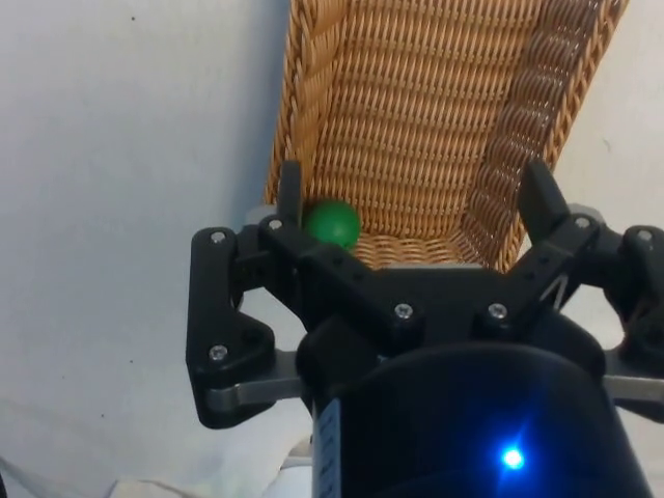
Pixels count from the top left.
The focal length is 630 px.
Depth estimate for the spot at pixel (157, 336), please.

roughly 0.593 m

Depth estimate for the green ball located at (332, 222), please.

roughly 0.470 m

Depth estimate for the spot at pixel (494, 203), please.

roughly 0.475 m

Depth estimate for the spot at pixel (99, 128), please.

roughly 0.471 m

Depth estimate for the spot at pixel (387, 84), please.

roughly 0.443 m

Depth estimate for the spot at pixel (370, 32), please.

roughly 0.424 m

